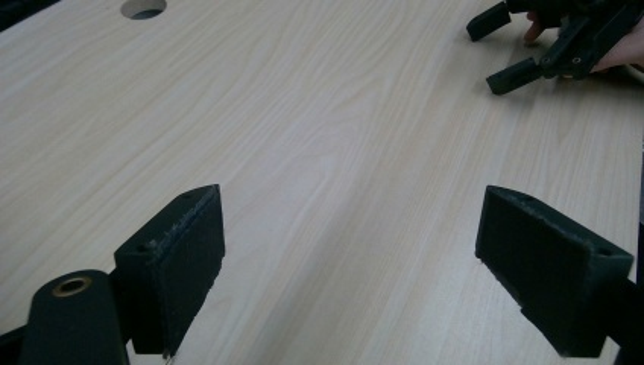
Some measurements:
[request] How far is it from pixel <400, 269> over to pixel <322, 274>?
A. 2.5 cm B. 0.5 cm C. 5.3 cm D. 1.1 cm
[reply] C
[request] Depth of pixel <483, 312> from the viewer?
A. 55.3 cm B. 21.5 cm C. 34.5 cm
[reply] B
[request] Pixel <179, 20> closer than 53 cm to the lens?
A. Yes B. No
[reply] A
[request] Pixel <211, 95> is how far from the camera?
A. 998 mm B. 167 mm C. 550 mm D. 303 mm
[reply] D
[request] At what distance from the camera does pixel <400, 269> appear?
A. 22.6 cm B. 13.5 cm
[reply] A
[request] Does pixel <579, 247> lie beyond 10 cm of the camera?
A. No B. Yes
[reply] A
